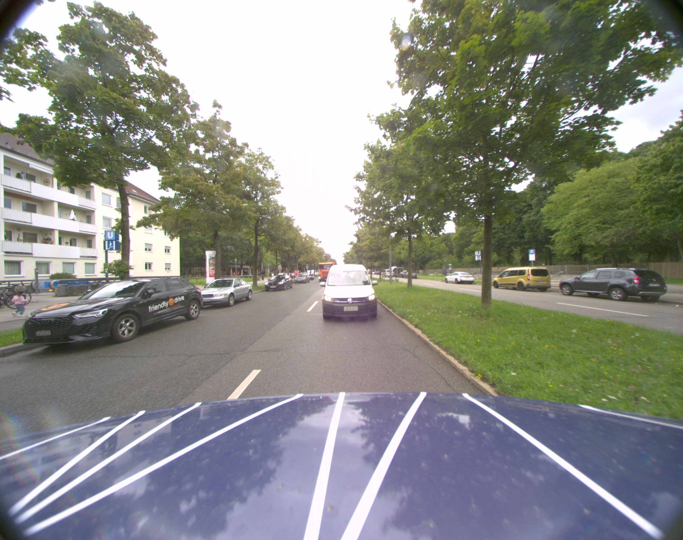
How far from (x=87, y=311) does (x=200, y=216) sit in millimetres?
9895

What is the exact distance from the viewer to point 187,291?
8.52 metres

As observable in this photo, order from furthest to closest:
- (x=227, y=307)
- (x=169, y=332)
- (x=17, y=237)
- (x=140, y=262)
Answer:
1. (x=140, y=262)
2. (x=17, y=237)
3. (x=227, y=307)
4. (x=169, y=332)

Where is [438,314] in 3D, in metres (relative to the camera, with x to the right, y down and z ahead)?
(3.01, 1.32, 7.60)

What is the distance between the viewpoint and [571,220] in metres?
27.1

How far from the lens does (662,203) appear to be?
13257 mm

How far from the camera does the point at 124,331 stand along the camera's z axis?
5884 mm

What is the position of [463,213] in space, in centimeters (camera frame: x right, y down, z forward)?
(377, -182, 747)

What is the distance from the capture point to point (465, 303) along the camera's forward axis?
1015cm

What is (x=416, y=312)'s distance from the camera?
8.00 metres

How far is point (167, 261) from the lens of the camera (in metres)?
40.8

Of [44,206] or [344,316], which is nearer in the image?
[344,316]

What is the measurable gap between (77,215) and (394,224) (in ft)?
121

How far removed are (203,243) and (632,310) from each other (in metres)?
58.5

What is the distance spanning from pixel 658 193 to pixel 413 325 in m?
17.5

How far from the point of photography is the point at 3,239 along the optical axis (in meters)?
20.8

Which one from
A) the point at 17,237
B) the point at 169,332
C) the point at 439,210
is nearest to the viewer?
the point at 169,332

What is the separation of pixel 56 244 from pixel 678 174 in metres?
49.6

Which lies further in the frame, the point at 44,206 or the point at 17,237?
the point at 44,206

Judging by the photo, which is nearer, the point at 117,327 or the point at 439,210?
the point at 117,327

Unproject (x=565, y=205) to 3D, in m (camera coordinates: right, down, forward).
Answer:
(27.50, -8.25, 29.60)

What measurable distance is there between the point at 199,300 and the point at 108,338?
3548mm

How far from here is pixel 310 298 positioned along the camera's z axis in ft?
50.1
